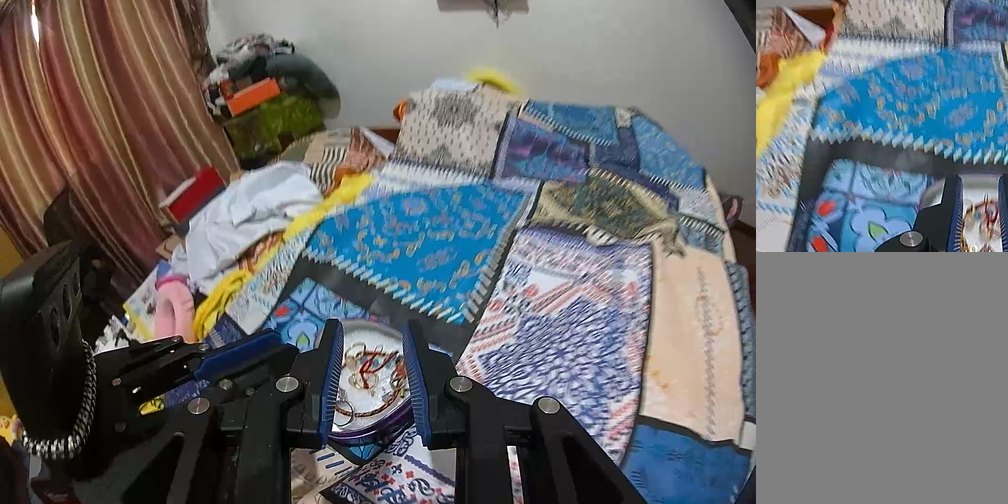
**As seen in the photo, which lies farther from the camera: the jewelry @ x=981, y=217 or point x=942, y=248?**
The jewelry @ x=981, y=217

**How far is it from the jewelry @ x=981, y=217 over to point x=881, y=156?**
About 4.3 in

**How far is point x=996, y=114 to point x=872, y=61?**
About 11.6 in

**Guess how far point x=939, y=232 is from the lens.**
About 3.5 in

